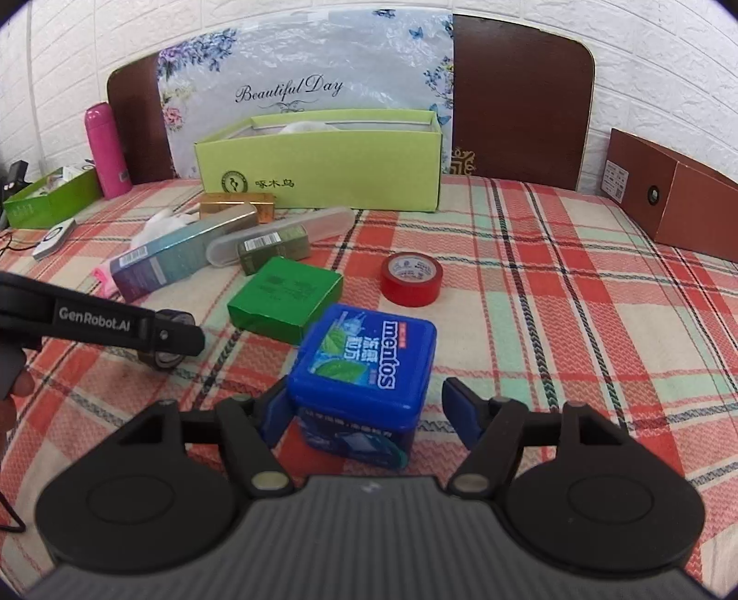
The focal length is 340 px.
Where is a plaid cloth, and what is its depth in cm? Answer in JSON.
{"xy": [559, 303], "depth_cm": 24.5}
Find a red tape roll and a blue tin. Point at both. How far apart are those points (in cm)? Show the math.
Red tape roll: pixel (411, 278), depth ≈ 24.6 cm
Blue tin: pixel (357, 382), depth ≈ 11.4 cm
Offset across the image ≈ 5.5 cm
Depth offset = 24.6 − 11.4 = 13.2 cm
Total distance = √(offset across the image² + depth offset²) = √(5.5² + 13.2²) = 14.3 cm
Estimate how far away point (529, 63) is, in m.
0.35
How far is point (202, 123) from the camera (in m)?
0.47
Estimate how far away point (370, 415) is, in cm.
11.1
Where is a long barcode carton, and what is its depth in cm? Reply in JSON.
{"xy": [173, 257], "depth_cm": 26.3}
